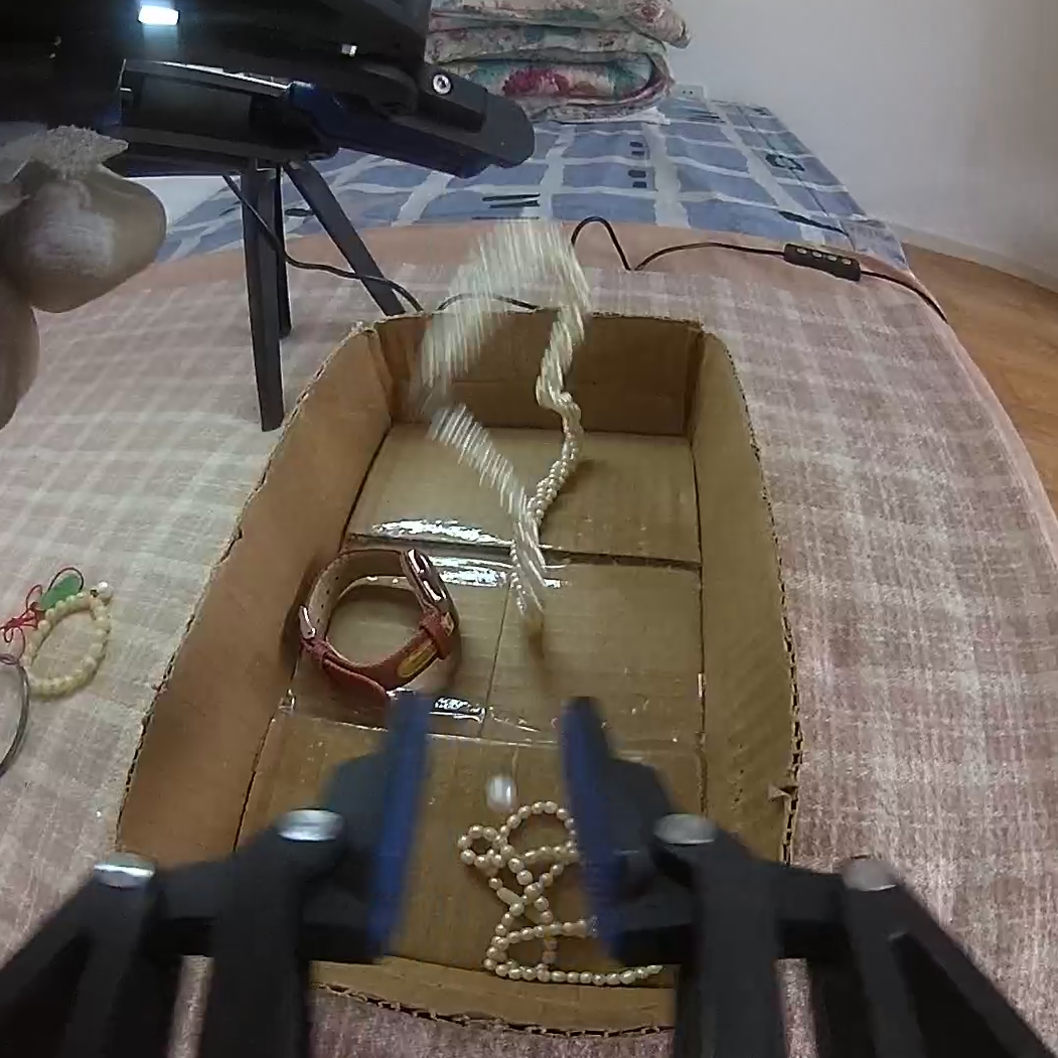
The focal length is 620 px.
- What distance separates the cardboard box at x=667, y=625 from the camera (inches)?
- 9.0 inches
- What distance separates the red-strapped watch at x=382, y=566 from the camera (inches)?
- 9.8 inches
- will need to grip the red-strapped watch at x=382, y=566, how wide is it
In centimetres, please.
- 5.5 centimetres
